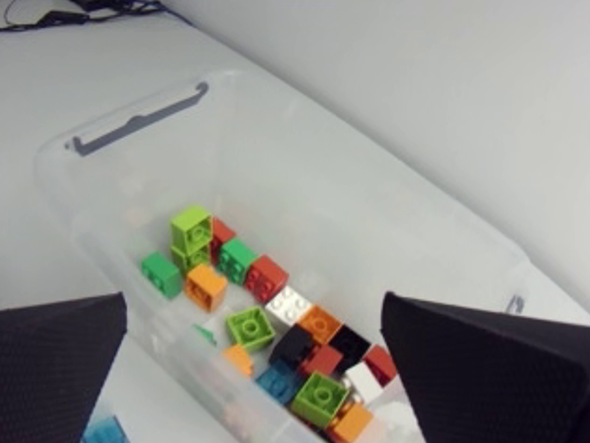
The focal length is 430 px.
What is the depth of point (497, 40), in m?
0.420
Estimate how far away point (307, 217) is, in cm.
34.0
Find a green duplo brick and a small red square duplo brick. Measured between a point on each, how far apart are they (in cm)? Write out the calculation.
Green duplo brick: pixel (161, 273), depth ≈ 35.5 cm
Small red square duplo brick: pixel (266, 281), depth ≈ 37.2 cm
Offset in the image plane ≈ 9.0 cm
Depth offset = 37.2 - 35.5 = 1.7 cm
Total distance = √(offset in the image plane² + depth offset²) = √(9.0² + 1.7²) = 9.2 cm
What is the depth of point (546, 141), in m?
0.423
